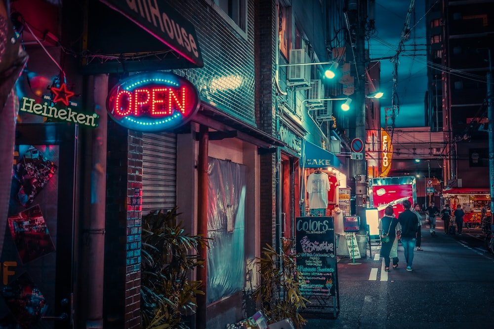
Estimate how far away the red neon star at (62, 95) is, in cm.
448.0
